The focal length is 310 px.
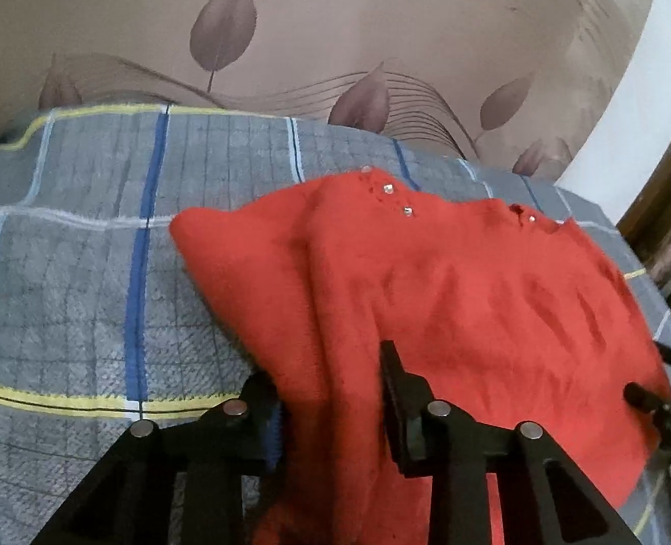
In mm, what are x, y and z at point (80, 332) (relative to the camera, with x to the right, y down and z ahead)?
(-113, 27, 103)

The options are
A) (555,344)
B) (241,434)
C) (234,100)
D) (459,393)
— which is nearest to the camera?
(241,434)

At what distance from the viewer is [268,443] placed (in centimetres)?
7.1

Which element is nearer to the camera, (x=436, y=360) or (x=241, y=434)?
(x=241, y=434)

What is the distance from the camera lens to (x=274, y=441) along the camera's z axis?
0.247 feet

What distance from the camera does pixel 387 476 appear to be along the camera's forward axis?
9.0 cm

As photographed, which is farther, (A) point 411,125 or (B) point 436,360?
(A) point 411,125

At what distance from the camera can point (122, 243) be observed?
142 mm

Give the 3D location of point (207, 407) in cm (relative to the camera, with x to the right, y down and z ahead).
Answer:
(-5.0, 5.3, 10.8)

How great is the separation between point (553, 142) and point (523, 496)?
0.478 m

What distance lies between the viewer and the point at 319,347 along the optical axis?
10.7 cm

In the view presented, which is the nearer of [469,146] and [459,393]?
[459,393]

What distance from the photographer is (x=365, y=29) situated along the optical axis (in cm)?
20.5

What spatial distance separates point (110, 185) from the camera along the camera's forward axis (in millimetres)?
161

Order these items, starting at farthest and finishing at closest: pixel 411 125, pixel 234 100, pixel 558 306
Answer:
pixel 411 125, pixel 234 100, pixel 558 306

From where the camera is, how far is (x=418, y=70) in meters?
0.241

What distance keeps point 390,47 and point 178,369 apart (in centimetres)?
28.3

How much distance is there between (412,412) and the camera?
7.9cm

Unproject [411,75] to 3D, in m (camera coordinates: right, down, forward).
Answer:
(0.072, -0.183, 0.246)

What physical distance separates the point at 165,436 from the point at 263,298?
0.063m

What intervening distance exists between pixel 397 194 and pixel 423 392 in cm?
16.4

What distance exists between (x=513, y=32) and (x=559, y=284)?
239 mm

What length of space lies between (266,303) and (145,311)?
2.43 inches
